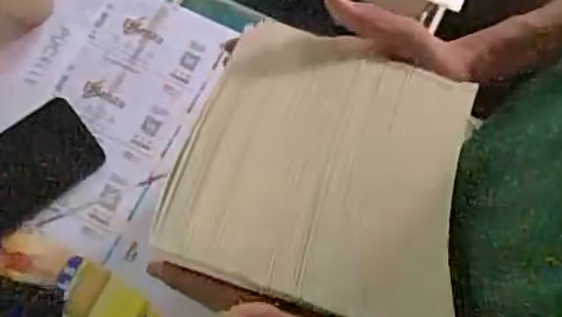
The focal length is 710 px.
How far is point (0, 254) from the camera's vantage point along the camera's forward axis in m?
0.634

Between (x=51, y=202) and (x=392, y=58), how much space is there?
1.162 feet

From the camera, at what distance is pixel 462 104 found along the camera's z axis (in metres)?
0.451

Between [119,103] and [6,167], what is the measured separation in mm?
121

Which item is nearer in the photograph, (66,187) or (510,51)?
(510,51)

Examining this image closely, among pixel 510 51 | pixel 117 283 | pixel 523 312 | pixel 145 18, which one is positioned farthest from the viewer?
pixel 145 18

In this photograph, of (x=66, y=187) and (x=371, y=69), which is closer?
(x=371, y=69)

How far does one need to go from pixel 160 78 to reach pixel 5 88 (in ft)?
0.495

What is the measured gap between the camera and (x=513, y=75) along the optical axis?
0.470 meters

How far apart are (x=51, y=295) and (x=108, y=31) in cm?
26.2

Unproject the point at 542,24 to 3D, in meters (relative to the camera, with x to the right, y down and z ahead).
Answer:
(0.174, -0.089, 0.480)

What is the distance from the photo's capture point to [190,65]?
0.693 metres

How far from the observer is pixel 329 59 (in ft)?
1.491

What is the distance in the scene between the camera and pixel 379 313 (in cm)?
42.6

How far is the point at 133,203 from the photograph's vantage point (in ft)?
2.146

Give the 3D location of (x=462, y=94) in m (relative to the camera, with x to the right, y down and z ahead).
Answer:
(0.114, -0.040, 0.451)

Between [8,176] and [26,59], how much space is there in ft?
0.395

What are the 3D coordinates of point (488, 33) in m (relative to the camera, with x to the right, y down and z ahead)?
(0.140, -0.084, 0.484)

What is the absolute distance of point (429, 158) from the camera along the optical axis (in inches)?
17.81

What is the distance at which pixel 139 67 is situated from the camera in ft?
2.274

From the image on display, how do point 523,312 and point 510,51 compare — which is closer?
point 523,312

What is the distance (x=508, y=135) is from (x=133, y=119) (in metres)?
0.361

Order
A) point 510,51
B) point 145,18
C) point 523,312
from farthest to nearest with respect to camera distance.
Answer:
point 145,18 → point 510,51 → point 523,312
